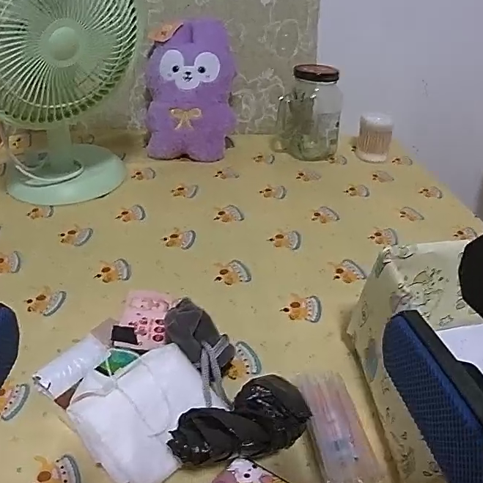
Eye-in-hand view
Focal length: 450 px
Prompt: Does the white cloth at (125, 415) have to shift right or left so it's in the horizontal middle of the photo? Return JSON.
Response: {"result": "right"}

Prompt: The green fan at (48, 31) doesn't move. Which way, right or left, does the purple plush at (190, 75) need to travel in the image to reach it? Return JSON.
Response: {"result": "left"}

Prompt: I'm curious, is the purple plush at (190, 75) wider than 0.07 metres? Return JSON.
Response: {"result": true}

